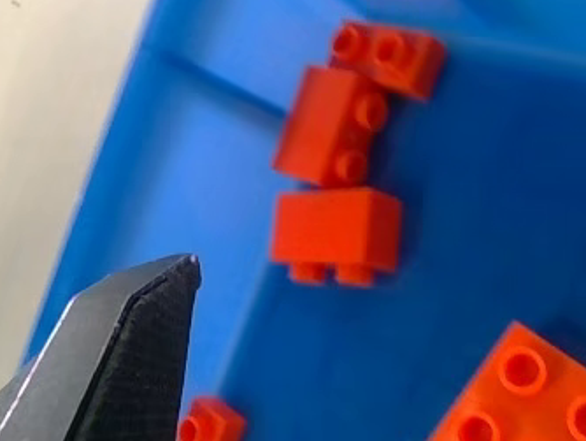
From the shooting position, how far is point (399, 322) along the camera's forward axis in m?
0.18

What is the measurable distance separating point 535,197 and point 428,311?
0.125 ft

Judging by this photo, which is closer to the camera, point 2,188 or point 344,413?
point 344,413

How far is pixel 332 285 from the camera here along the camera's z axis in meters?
0.19

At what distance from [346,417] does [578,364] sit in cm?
6.7

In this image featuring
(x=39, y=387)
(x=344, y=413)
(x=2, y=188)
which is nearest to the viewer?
(x=39, y=387)

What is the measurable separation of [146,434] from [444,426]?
0.09 meters

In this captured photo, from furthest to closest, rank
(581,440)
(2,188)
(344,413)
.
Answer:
(2,188), (344,413), (581,440)

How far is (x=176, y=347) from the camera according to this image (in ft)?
0.29

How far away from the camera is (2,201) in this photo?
34.3cm

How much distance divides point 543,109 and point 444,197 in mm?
32

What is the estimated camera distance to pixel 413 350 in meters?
0.17

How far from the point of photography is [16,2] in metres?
0.38

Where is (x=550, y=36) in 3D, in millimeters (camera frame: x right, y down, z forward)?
(60, -43, 162)

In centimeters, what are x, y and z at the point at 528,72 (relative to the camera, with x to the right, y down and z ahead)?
(5.8, -3.6, 16.9)

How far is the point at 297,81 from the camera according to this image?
0.701 ft

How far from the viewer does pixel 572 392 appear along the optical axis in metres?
0.13

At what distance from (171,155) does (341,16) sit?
6.5 cm

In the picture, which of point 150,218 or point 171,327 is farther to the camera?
point 150,218

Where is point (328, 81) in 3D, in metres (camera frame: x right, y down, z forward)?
(0.010, -0.038, 0.193)

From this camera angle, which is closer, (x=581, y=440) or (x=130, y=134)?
(x=581, y=440)

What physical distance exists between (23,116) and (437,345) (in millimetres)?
260

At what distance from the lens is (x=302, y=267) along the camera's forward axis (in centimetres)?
18.9
